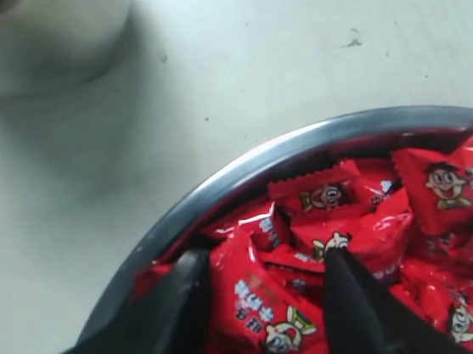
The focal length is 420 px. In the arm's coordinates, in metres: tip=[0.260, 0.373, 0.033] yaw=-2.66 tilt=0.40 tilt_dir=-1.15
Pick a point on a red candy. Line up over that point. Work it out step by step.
Red candy: pixel (274, 328)
Spot straight below the gripper: (268, 277)
Error right in the image ≈ 0.002 m
Error up in the image ≈ -0.013 m
Image right, in the arm's axes = (cos(yaw), sin(yaw)) = (cos(-2.66), sin(-2.66)) = (-0.886, -0.463)
Image up, in the arm's axes = (-sin(yaw), cos(yaw)) = (0.463, -0.886)
Move = error right × image right + error up × image up = 0.002 × (-0.886, -0.463) + (-0.013) × (0.463, -0.886) = (-0.008, 0.011) m
Goal = tip + move = (0.260, 0.373) + (-0.008, 0.011) = (0.252, 0.384) m
Length of the move = √((-0.008)² + 0.011²) = 0.014 m
Lined up already (within 0.02 m)? 0.014 < 0.02, so yes
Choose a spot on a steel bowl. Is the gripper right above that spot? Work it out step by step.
Steel bowl: pixel (367, 133)
Spot straight below the gripper: (268, 277)
Error right in the image ≈ 0.032 m
Error up in the image ≈ 0.044 m
Image right, in the arm's axes = (cos(yaw), sin(yaw)) = (cos(-2.66), sin(-2.66)) = (-0.886, -0.463)
Image up, in the arm's axes = (-sin(yaw), cos(yaw)) = (0.463, -0.886)
Move = error right × image right + error up × image up = 0.032 × (-0.886, -0.463) + 0.044 × (0.463, -0.886) = (-0.008, -0.054) m
Goal = tip + move = (0.260, 0.373) + (-0.008, -0.054) = (0.252, 0.319) m
Length of the move = √((-0.008)² + (-0.054)²) = 0.055 m
Lined up (within 0.02 m)? 0.055 ≥ 0.02, so no
